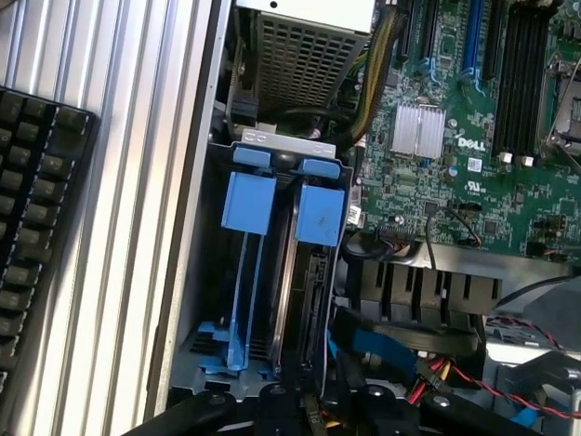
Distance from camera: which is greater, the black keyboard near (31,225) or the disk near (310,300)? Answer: black keyboard
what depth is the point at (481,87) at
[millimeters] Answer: 325
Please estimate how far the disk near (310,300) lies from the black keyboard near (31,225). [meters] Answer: 0.233
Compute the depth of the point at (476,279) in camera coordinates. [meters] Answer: 0.242
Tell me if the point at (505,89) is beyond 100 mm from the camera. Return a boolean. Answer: true
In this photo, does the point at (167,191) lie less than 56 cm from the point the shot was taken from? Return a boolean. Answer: true
